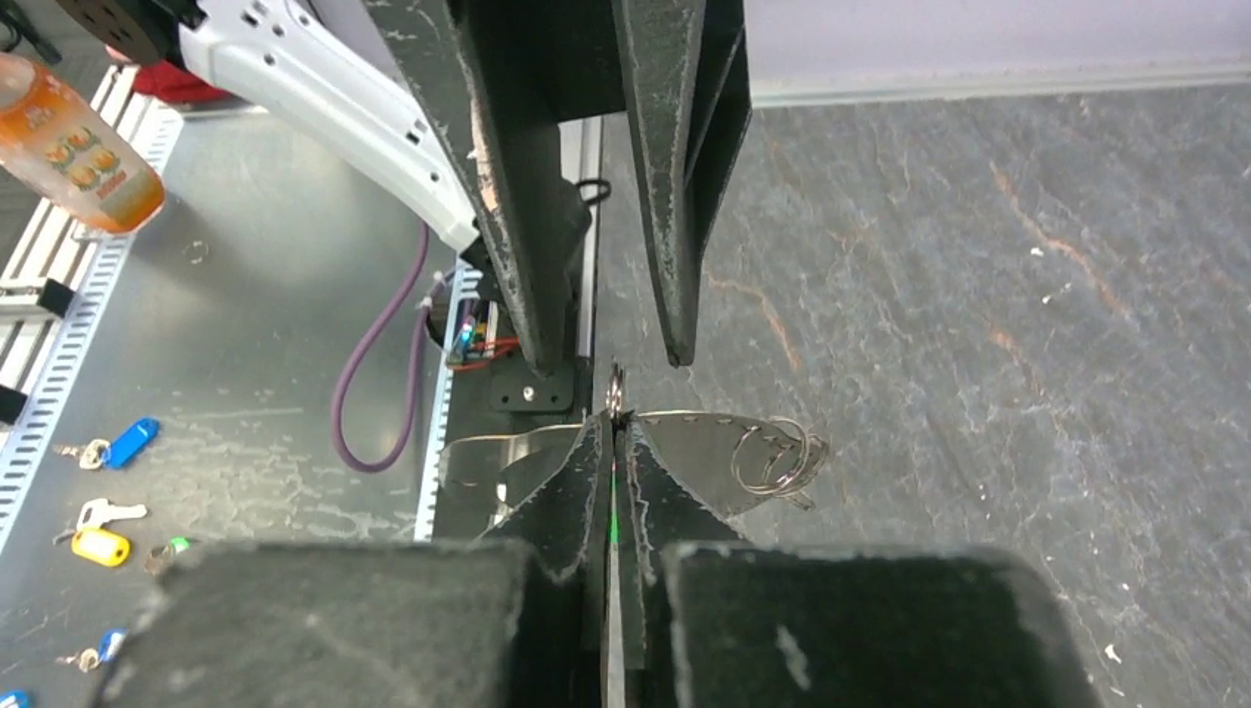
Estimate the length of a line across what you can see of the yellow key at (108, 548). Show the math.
Actual size ~ 4.5 cm
Edges: (74, 536), (127, 556)
Size in the image = sqrt((127 - 74)**2 + (556 - 536)**2) = 57 px
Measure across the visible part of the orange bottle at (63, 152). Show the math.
Actual size ~ 8.5 cm
Edges: (35, 189), (94, 112)
Size in the image = sqrt((94 - 35)**2 + (189 - 112)**2) = 97 px
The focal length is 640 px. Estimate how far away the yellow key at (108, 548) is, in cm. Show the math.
Depth = focal length * actual size / size in the image = 640 * 4.5 / 57 = 50.5 cm
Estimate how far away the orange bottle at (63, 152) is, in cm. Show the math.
Depth = focal length * actual size / size in the image = 640 * 8.5 / 97 = 56.1 cm
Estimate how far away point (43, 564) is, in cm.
49.5
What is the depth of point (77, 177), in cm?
55.4
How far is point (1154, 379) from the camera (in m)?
0.488
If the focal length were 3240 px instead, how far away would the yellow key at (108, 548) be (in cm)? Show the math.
Depth = focal length * actual size / size in the image = 3240 * 4.5 / 57 = 255.8 cm
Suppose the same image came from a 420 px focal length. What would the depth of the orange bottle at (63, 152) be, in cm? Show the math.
Depth = focal length * actual size / size in the image = 420 * 8.5 / 97 = 36.8 cm
